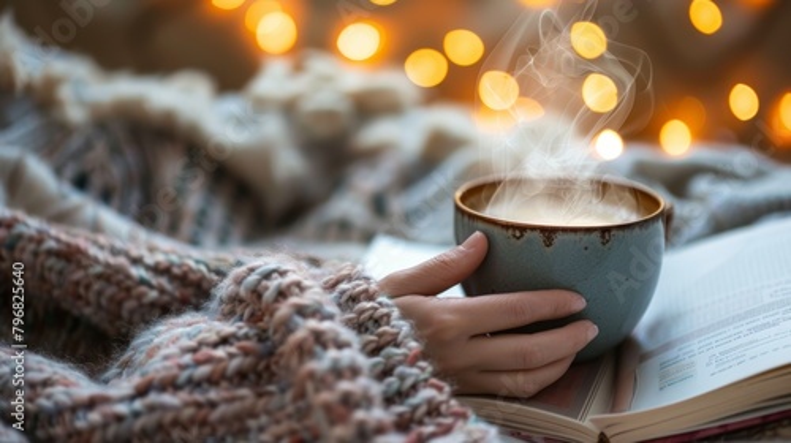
1. Could a parallel gripper set to 6 cm close around the gray ceramic mug? (Y/N)
N
